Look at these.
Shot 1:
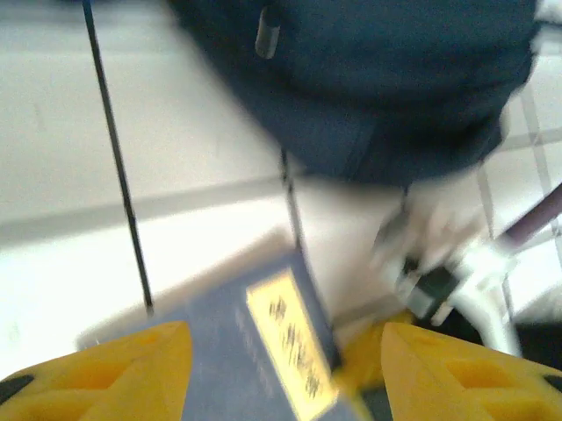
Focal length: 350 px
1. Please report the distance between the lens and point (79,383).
About 6.7 centimetres.
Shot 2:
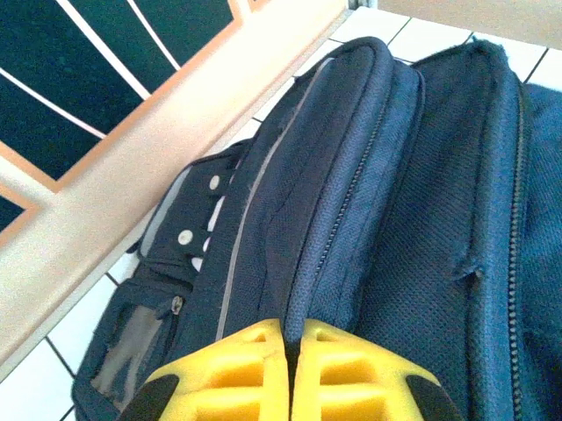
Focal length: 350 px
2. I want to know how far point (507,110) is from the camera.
About 10.3 centimetres.
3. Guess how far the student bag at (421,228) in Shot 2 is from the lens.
10.2 centimetres from the camera.
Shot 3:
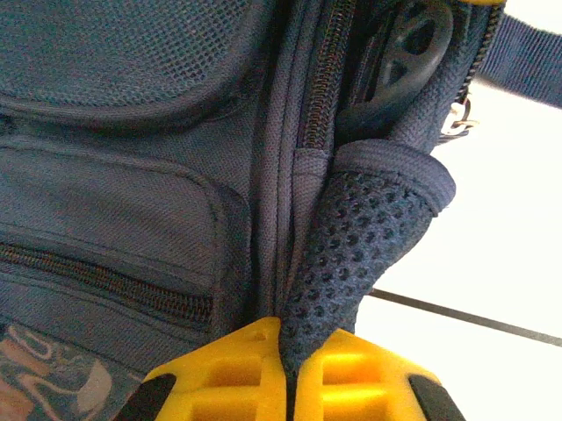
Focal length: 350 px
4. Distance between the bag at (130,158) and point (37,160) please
4.0 centimetres or so.
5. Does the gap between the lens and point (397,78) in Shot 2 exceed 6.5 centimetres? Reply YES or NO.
YES
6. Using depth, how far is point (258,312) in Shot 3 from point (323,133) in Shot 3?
Best guess: 5.6 centimetres.
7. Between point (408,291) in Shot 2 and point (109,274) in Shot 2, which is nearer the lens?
Point (408,291) in Shot 2 is closest.
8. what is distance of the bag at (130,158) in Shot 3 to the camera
Roughly 11.6 centimetres from the viewpoint.
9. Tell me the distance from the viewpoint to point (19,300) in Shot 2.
About 41.6 centimetres.
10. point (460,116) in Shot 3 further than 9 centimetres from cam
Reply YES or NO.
YES
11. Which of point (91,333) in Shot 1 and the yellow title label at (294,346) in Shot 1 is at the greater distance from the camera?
The yellow title label at (294,346) in Shot 1 is more distant.
